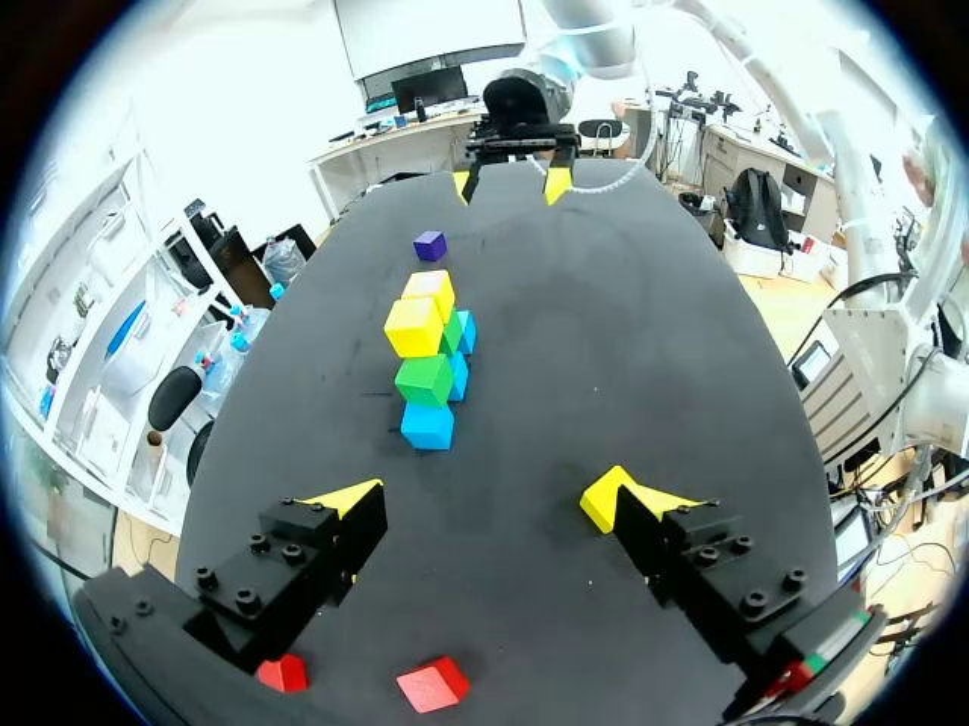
- Treating the image as a 2D array with row 0 at the bottom, is the blue cube located at column 429, row 424 in a lower-numbered row than the purple cube located at column 432, row 245?
- Yes.
- Rebuilding this photo as paper cutout layers, should the purple cube located at column 432, row 245 be placed behind the yellow cube located at column 415, row 325?
- Yes.
- With only the camera's flash as light, would the purple cube located at column 432, row 245 receive less flash light than the blue cube located at column 429, row 424?
- Yes.
